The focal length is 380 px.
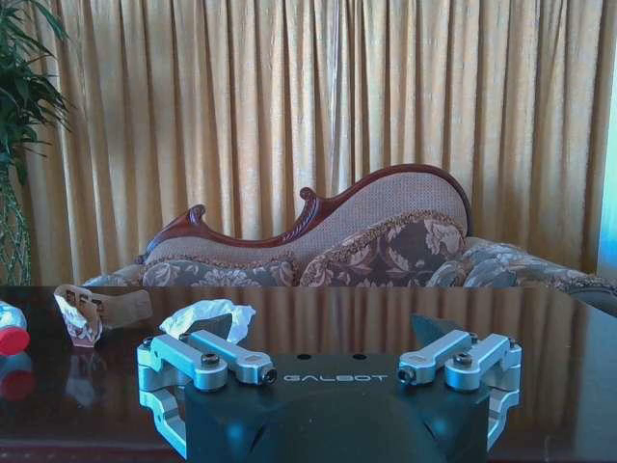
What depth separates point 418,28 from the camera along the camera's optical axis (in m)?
2.279

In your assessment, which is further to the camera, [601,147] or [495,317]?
[601,147]

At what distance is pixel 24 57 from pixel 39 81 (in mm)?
266

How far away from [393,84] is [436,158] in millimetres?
532

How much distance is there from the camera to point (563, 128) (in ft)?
7.555

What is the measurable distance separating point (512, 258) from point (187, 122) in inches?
78.55

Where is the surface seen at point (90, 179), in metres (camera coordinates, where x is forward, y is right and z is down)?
(2.473, -1.417, -0.357)

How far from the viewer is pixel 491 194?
237.7 cm

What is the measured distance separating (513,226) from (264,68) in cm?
184.9

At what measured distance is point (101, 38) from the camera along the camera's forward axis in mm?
2338

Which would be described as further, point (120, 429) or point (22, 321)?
point (22, 321)

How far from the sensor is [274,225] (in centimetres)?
246.6

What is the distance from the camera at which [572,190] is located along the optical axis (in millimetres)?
2329

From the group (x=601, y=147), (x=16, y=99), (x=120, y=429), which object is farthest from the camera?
(x=601, y=147)

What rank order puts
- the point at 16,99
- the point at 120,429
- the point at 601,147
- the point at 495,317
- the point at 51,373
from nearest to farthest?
the point at 120,429, the point at 51,373, the point at 495,317, the point at 16,99, the point at 601,147

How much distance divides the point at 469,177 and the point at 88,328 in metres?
2.344

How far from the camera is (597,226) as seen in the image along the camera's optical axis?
7.563 ft

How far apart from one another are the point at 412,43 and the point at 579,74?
101.8 centimetres

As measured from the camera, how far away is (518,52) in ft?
7.443

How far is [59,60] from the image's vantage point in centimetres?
235.7

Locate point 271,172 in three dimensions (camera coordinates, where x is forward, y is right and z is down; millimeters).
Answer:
(2414, -212, -394)

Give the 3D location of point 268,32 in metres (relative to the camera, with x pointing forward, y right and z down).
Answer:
(2.297, -0.222, -1.235)

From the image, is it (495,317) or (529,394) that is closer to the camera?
(529,394)
